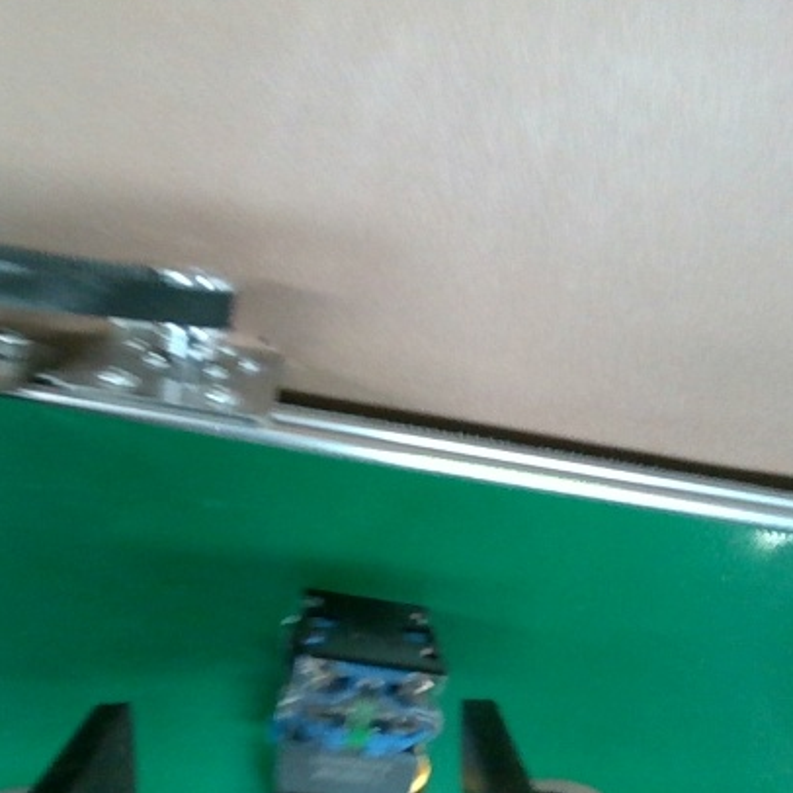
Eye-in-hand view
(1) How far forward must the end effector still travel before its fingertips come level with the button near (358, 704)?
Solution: Approx. 0.6 cm.
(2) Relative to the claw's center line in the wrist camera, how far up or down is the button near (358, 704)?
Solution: The button near (358, 704) is 0.4 cm up.
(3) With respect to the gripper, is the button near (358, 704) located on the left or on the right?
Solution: right
